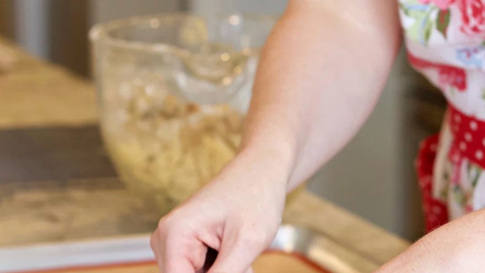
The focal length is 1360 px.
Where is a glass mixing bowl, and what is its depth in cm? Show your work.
Pixel: (175, 97)
Edge pixels: (141, 196), (202, 16)
Size in pixels = √((202 − 141)² + (196 − 16)²) = 190 px
Physical size ≈ 17.7 cm
Distance = focal length × physical size / size in pixels = 1360 × 17.7 / 190 = 126.7 cm
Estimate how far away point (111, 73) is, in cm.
128.4
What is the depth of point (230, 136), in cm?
124.3
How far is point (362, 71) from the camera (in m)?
1.058
